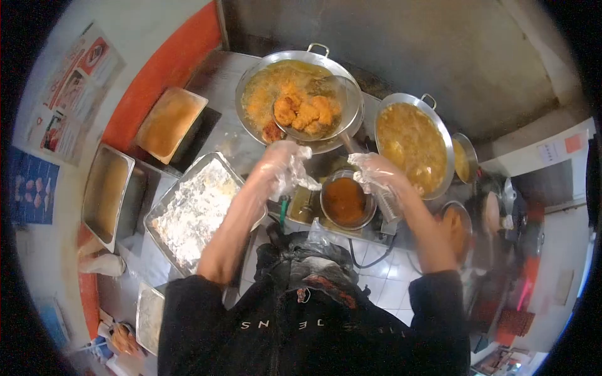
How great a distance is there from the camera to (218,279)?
0.924 ft

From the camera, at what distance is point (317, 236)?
1.785ft

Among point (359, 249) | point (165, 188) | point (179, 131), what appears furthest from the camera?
point (359, 249)

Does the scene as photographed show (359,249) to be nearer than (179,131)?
No

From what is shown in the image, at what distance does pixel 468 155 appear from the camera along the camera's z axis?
100.5cm

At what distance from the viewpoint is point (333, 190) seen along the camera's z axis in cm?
81.9

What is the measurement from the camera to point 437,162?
2.439 ft

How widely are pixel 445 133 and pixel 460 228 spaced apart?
579 millimetres

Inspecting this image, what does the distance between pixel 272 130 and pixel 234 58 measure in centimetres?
66.9

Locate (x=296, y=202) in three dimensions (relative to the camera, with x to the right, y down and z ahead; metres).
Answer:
(-0.045, 0.098, 0.959)

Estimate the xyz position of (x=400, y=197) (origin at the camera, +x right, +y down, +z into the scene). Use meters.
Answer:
(0.191, 0.028, 0.356)

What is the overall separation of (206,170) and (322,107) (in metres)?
0.467

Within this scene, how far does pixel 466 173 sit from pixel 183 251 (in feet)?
5.452

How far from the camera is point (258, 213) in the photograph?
0.330m

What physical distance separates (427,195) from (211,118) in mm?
1072

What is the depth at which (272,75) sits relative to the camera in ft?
2.207

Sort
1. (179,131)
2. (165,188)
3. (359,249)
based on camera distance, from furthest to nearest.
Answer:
(359,249), (179,131), (165,188)

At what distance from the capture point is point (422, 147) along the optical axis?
2.417 feet

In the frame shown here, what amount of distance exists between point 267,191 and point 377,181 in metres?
0.220

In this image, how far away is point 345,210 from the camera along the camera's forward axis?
2.704 ft

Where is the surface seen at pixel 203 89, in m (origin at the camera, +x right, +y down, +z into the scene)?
(-0.553, -0.501, 0.842)
